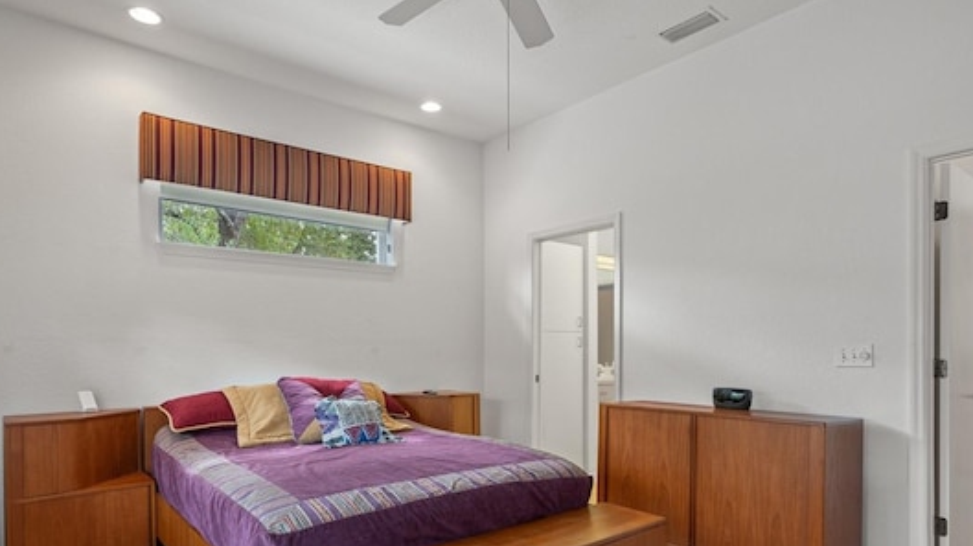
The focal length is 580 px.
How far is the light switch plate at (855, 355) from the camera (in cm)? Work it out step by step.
Endpoints: (836, 356), (874, 356)
Actual size ≈ 19.0 cm
Size in the image = 874 - 836 = 38 px
Distance from the camera = focal length * actual size / size in the image = 580 * 19.0 / 38 = 290.0 cm
